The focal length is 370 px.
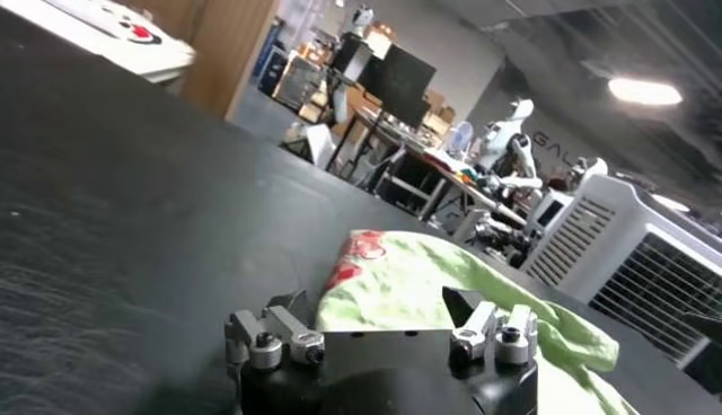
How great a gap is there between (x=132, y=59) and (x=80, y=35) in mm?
73

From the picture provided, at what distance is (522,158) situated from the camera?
2.793m

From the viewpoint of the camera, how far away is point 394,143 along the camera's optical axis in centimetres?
228.9

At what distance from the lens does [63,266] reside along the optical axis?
17.5 centimetres

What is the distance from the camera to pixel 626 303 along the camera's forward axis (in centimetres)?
132.6

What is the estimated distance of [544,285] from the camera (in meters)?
0.736

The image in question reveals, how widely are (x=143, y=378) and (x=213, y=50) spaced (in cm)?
107.7

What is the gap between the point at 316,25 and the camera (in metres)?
6.906

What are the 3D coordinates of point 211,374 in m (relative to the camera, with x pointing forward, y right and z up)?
(0.169, -0.069, -0.076)

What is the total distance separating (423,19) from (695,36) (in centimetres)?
405.6

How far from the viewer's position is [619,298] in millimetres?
1321

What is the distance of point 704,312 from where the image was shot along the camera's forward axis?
1.327m

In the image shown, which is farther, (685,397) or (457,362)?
(685,397)

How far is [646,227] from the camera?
1.247 meters

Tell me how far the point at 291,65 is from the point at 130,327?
20.657ft

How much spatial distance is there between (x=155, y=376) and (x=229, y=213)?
0.170 meters

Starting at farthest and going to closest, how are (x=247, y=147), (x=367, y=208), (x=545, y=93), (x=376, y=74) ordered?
(x=545, y=93) → (x=376, y=74) → (x=367, y=208) → (x=247, y=147)

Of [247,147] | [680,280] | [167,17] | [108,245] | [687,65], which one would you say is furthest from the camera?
[687,65]

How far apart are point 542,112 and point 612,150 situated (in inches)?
61.24

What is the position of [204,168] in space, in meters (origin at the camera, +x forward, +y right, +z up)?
(0.358, -0.151, 0.039)

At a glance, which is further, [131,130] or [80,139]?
[131,130]

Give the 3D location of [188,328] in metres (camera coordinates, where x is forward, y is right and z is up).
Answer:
(0.185, -0.086, -0.060)
